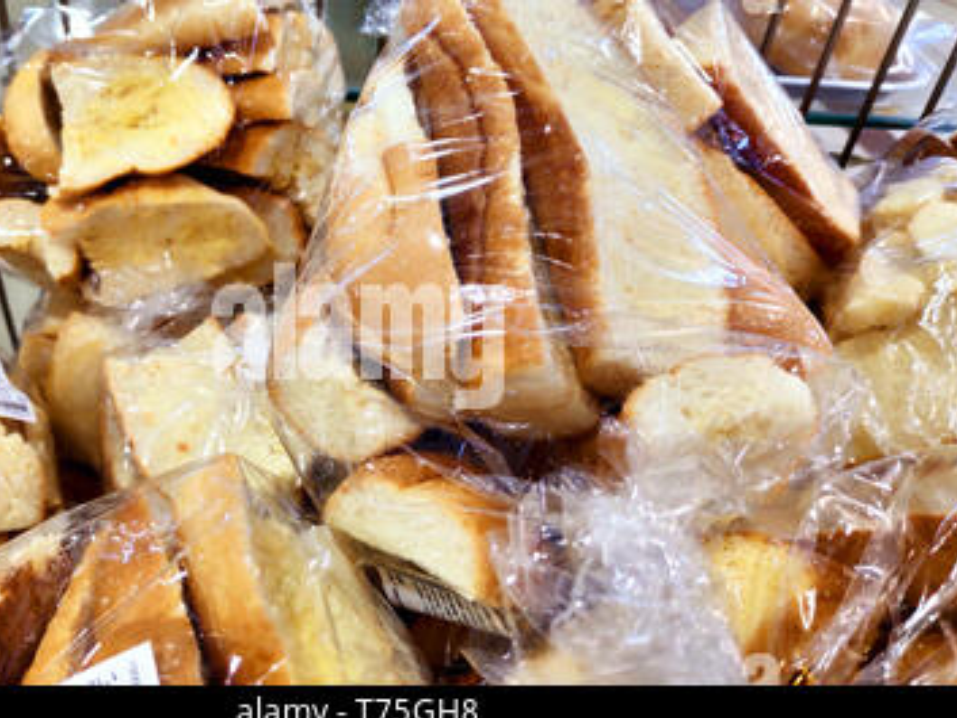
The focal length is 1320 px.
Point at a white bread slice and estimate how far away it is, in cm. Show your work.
Position in the image: (394, 245)
Edge pixels: (370, 77), (424, 413)
Span in the image = sqrt((424 - 370)**2 + (413 - 77)**2) = 340 px
Actual span ~ 13.4 cm
Depth = focal length * actual span / span in the image = 1320 * 13.4 / 340 = 52.0 cm
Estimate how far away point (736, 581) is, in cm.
50.8
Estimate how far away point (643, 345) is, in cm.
50.8
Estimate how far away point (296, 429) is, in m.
0.547
